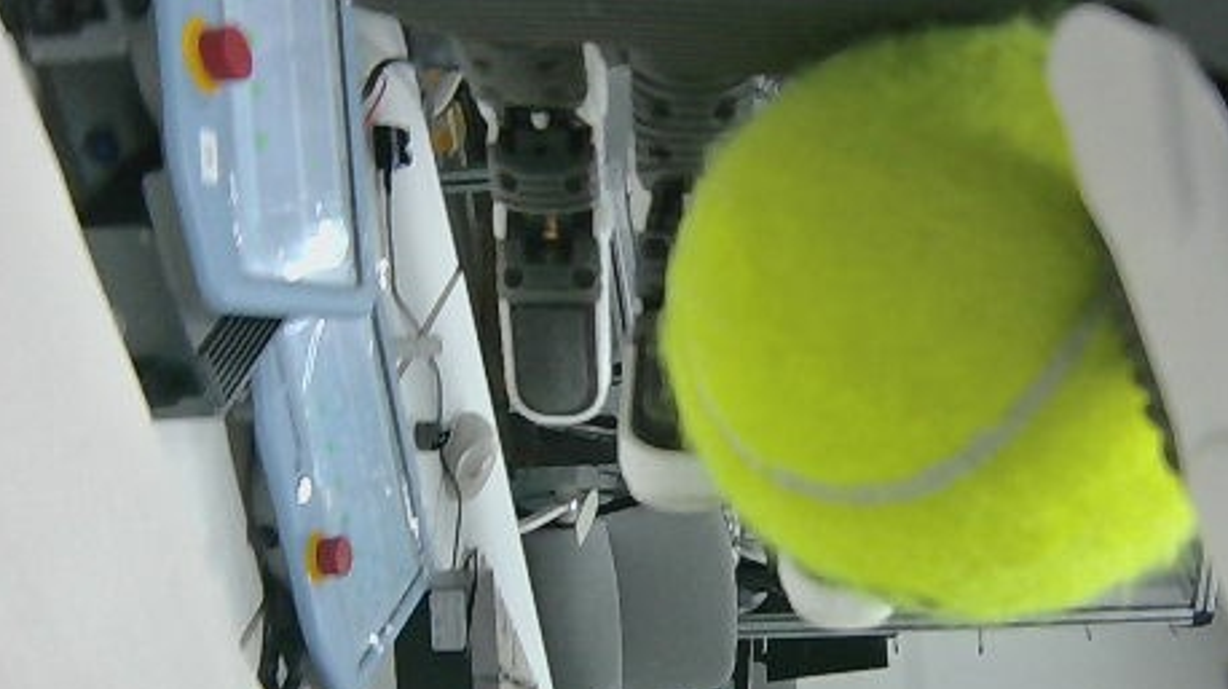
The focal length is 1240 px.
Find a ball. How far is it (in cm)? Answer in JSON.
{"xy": [918, 325], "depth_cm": 10.3}
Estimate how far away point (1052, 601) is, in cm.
11.8
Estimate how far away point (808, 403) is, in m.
0.11
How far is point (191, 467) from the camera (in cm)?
60.6
